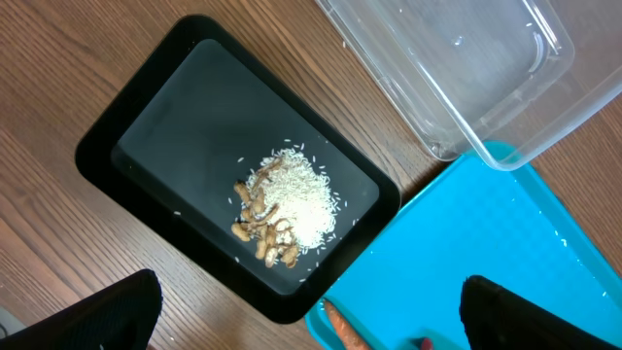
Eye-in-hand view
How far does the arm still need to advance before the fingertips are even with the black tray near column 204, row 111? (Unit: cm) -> 24.9
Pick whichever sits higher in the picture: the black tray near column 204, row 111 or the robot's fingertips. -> the black tray near column 204, row 111
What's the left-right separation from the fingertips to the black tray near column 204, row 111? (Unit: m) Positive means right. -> -0.110
